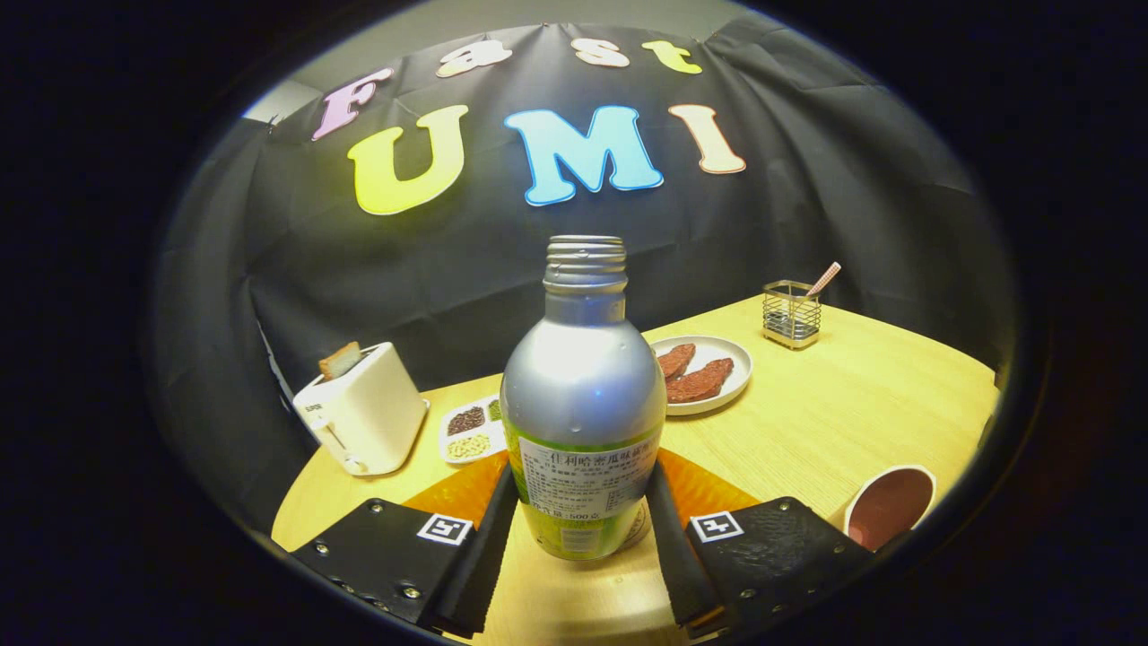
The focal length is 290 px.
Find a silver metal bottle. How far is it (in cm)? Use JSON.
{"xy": [584, 395], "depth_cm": 8.5}
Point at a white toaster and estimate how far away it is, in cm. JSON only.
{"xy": [363, 422], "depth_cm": 26.4}
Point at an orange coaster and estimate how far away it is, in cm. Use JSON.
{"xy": [717, 493], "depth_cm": 8.8}
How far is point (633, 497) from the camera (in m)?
0.106
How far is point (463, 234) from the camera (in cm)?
52.9
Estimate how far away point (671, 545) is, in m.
0.067
